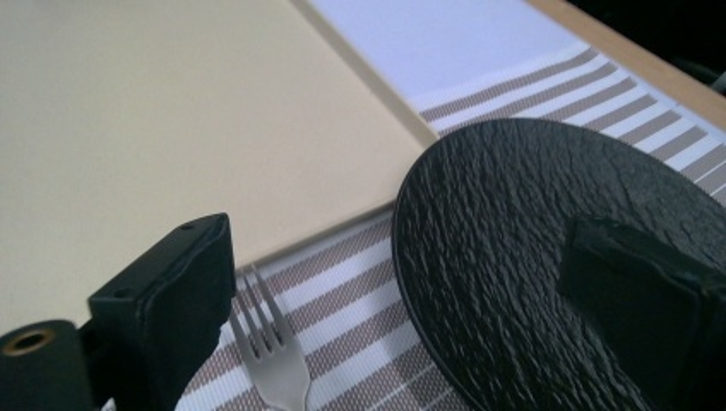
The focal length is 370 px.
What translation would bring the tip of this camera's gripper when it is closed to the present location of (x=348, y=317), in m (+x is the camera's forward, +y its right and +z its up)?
(0.074, -0.016, -0.050)

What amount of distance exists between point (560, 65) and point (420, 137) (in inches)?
7.25

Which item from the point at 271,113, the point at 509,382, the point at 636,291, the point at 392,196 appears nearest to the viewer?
the point at 636,291

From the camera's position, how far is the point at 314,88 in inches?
11.21

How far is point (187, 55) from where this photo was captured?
0.293 meters

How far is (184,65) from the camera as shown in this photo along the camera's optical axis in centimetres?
28.5

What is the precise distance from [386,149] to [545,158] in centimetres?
10.6

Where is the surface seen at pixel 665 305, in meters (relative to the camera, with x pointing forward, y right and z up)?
(0.066, 0.054, -0.018)

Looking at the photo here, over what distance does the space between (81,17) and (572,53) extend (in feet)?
1.443

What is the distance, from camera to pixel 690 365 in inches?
2.43

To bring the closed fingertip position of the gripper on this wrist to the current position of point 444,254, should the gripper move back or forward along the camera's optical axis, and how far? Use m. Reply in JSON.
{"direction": "forward", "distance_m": 0.084}

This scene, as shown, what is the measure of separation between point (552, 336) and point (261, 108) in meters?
0.229

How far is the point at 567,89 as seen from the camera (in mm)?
322

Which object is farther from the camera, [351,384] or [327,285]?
[327,285]

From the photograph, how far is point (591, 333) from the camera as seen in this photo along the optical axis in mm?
184

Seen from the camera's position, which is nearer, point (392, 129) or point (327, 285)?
point (327, 285)

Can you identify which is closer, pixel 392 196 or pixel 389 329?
pixel 389 329

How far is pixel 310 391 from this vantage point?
16.5 centimetres

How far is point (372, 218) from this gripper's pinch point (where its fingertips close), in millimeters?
112

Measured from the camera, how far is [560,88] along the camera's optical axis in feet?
1.058

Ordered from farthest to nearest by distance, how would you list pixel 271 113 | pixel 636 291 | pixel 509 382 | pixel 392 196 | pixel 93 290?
pixel 271 113 → pixel 392 196 → pixel 93 290 → pixel 509 382 → pixel 636 291

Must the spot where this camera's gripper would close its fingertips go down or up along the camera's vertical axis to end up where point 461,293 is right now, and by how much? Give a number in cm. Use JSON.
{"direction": "down", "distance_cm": 3.8}

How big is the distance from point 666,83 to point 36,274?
1.731 ft

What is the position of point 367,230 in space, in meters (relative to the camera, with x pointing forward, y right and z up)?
(0.219, 0.003, -0.015)

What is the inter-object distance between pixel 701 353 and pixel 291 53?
0.310m

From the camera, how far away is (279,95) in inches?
10.89

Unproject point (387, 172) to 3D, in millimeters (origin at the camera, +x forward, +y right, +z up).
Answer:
(245, 17, 22)
